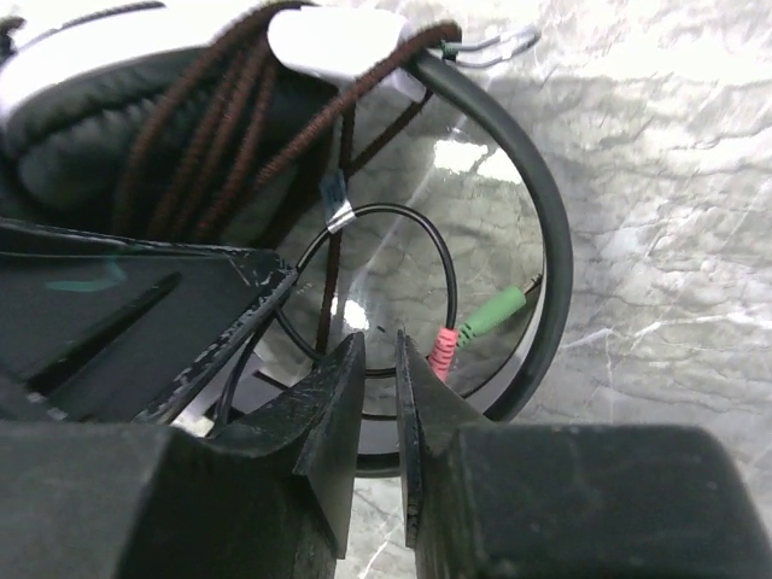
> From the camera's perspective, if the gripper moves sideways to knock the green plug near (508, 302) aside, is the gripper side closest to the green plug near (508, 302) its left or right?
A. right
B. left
A
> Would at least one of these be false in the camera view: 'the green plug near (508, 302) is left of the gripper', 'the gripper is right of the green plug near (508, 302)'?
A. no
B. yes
B
